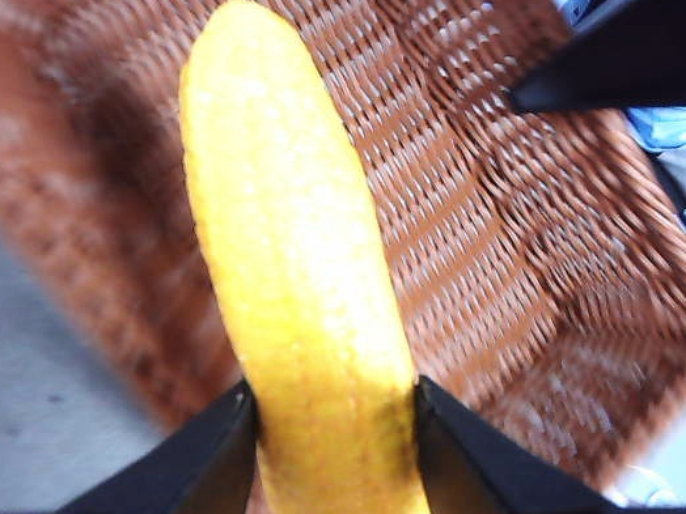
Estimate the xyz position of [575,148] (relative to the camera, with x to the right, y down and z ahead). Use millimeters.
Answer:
(96, -45, 250)

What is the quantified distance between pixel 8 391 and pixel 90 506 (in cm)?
27.9

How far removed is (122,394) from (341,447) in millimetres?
256

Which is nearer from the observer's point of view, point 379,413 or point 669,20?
point 379,413

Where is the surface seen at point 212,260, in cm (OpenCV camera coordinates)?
(-2.5, 0.1, 11.5)

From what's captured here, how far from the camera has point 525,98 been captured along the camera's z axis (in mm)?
218

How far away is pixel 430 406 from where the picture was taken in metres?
0.109

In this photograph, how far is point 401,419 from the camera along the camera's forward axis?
117 millimetres

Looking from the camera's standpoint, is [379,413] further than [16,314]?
No

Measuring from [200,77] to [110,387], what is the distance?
0.265m

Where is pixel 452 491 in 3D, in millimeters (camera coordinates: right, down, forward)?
(18, 39, 97)

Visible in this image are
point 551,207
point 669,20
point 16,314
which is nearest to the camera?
point 669,20

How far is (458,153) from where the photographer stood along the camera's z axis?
278 millimetres

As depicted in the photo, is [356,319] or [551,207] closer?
[356,319]

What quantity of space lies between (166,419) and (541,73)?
183 mm

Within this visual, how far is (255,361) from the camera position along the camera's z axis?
11.4 centimetres

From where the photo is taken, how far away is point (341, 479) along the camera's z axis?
116mm

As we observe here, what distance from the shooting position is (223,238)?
113mm

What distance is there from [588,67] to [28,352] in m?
0.303

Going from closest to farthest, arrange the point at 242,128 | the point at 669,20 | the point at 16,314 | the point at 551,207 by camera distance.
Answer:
the point at 242,128
the point at 669,20
the point at 551,207
the point at 16,314

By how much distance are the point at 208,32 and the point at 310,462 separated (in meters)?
0.087

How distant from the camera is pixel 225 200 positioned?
11.2cm

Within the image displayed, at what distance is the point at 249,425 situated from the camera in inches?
4.20
